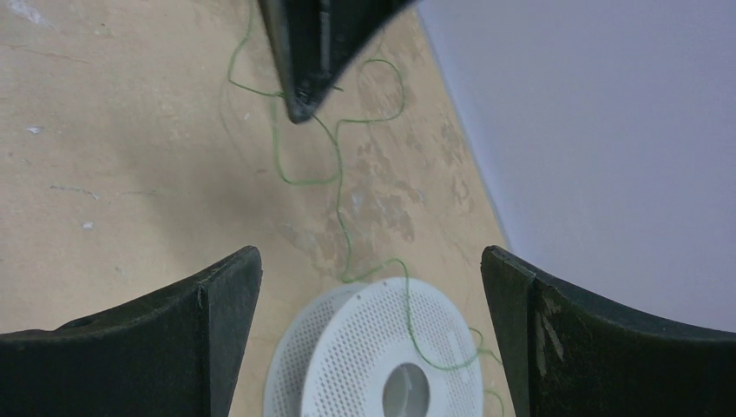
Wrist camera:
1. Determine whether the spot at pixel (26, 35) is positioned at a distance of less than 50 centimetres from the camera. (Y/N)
Y
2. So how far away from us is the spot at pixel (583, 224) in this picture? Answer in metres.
0.53
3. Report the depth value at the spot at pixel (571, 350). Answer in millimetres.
83
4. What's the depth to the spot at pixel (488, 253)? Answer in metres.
0.15
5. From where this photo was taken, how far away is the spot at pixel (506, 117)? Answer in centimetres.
56
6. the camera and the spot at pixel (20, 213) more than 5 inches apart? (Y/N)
Y
